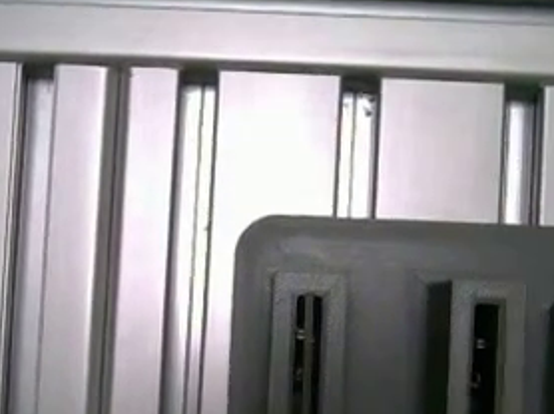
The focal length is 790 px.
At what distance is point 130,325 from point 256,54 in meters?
0.073

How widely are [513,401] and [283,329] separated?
5.1cm

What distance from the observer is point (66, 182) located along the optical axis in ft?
0.627

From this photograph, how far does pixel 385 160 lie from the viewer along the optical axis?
7.65 inches

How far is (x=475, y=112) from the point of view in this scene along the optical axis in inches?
7.77

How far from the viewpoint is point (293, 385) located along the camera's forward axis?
172 mm

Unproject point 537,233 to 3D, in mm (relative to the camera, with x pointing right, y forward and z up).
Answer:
(61, 189, -7)

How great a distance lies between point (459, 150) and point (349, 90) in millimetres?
30

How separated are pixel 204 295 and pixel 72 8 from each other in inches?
3.08

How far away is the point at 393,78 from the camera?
0.651 feet

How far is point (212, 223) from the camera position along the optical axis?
19.1cm

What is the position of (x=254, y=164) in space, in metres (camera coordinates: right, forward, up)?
(-0.006, 0.193, 0.010)

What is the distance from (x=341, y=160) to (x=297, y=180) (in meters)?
0.012

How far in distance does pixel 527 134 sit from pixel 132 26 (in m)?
0.100

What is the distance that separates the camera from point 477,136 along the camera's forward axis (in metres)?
0.196

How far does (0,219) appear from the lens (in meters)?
0.189

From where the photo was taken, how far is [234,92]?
0.644ft

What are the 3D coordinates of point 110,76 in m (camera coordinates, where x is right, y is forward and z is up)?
(-0.041, 0.196, 0.032)
